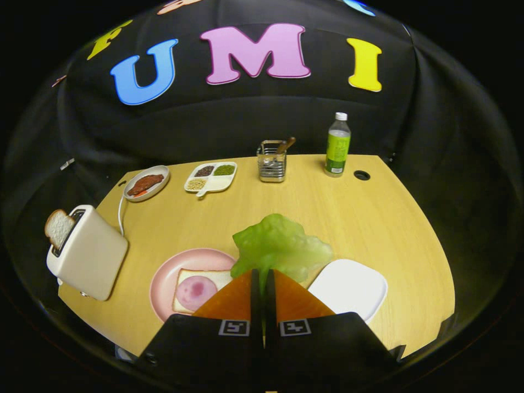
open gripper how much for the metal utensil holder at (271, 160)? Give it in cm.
7.7
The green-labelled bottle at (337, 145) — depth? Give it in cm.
43.7
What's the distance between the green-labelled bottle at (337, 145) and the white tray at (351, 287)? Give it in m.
0.392
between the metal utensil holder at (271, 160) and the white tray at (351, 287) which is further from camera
metal utensil holder
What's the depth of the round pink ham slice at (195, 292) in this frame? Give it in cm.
23.8
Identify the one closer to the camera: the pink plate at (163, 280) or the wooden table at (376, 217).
pink plate
